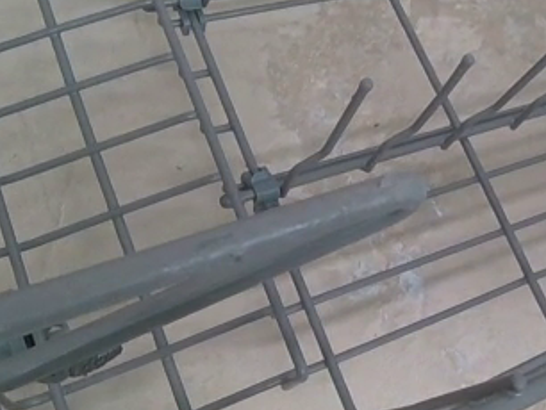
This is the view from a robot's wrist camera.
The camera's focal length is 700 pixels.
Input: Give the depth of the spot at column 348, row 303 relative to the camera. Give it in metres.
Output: ~0.332 metres.
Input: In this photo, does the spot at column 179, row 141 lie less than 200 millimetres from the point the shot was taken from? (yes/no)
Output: No.
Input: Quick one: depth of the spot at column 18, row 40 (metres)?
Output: ~0.336 metres.
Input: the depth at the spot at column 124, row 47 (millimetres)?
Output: ~356 millimetres.
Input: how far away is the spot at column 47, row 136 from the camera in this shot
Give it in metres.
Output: ~0.330 metres.
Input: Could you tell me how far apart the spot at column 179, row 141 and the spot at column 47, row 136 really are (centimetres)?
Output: ~6.0 centimetres.
